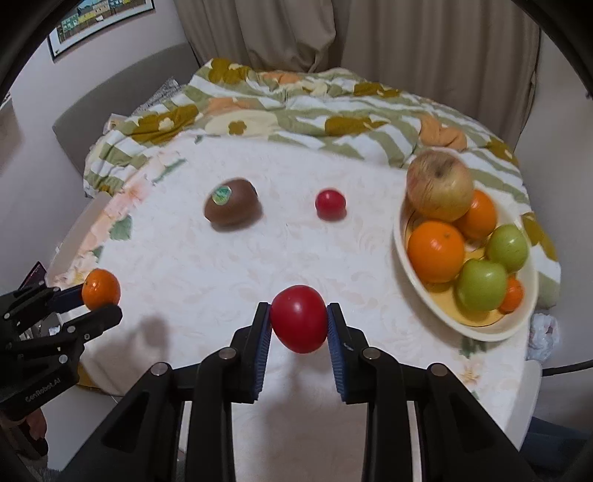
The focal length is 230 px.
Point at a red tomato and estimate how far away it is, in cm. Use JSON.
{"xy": [297, 310], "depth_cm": 10.5}
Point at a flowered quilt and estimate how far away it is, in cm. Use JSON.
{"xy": [334, 111], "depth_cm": 69.2}
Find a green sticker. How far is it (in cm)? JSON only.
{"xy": [221, 196], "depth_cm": 22.4}
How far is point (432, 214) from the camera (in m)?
0.178
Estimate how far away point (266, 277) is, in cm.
21.6
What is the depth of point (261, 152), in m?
0.324
